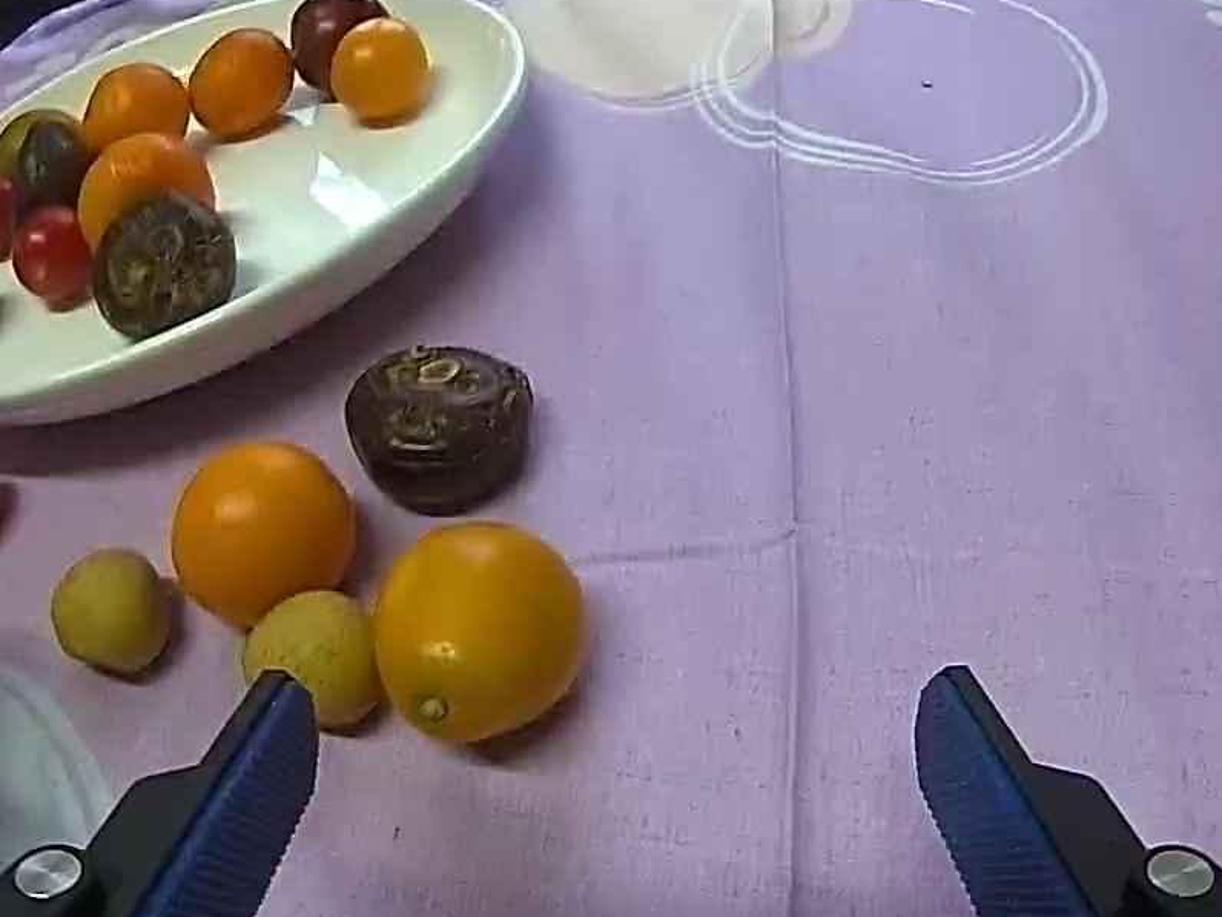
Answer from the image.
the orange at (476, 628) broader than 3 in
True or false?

false

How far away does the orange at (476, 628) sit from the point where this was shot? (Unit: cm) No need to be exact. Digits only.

15

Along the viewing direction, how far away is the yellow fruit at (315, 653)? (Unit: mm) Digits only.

161

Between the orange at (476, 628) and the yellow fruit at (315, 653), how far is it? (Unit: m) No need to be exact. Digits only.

0.03

